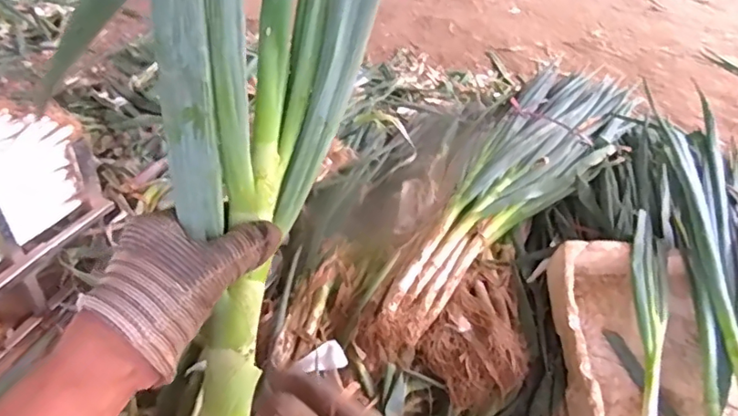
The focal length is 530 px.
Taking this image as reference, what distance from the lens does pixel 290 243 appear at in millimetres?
1128

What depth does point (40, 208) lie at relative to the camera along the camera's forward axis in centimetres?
109.2

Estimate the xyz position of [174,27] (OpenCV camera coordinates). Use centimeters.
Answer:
(-10.6, -9.8, 28.9)

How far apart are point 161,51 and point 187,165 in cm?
6.3

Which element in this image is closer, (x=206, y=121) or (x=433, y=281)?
(x=206, y=121)

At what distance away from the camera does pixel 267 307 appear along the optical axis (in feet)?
3.33

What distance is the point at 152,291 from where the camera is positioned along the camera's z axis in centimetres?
27.4

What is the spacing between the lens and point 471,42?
2.17m

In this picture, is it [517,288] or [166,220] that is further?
[517,288]

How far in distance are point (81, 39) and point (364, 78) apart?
145.6 cm

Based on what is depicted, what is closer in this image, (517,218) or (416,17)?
(517,218)

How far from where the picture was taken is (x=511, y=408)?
94.0 centimetres

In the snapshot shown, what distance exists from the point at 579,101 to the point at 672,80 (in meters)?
0.91

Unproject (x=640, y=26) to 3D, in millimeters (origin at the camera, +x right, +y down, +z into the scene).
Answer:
(1116, -745, 2201)

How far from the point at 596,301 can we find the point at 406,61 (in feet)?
4.37

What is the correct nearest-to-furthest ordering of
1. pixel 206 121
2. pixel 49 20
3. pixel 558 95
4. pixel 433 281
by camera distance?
pixel 206 121 → pixel 433 281 → pixel 558 95 → pixel 49 20

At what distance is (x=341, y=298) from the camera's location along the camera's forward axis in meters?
1.02

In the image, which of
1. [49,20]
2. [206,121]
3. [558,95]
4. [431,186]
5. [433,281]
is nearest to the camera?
[206,121]

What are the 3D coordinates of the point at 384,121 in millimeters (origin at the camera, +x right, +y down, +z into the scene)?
(41, -223, 1382)

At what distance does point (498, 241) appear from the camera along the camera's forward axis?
1104 millimetres

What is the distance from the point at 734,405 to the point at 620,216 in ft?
1.25

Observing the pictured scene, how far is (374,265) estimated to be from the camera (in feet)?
3.50

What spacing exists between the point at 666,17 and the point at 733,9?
0.873 feet
